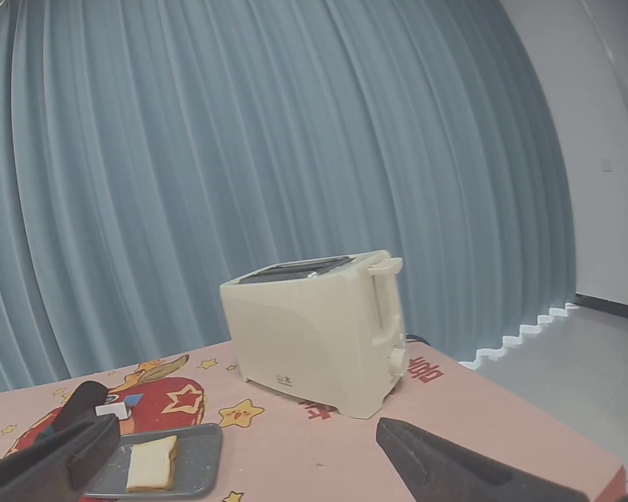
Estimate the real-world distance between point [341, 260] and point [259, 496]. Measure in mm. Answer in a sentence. A string stretched from point [341, 260] to point [259, 496] would measure 275 mm.
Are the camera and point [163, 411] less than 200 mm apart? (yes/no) No.
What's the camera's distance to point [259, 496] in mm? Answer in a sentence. The picture puts point [259, 496] at a depth of 179 mm.
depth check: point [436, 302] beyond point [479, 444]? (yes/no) Yes.
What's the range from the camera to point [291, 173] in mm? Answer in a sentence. The range from the camera to point [291, 173] is 1146 mm.
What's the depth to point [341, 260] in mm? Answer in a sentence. Along the camera's viewing axis, point [341, 260] is 354 mm out.
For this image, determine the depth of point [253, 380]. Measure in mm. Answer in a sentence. From the viewpoint of this photo, point [253, 380] is 370 mm away.
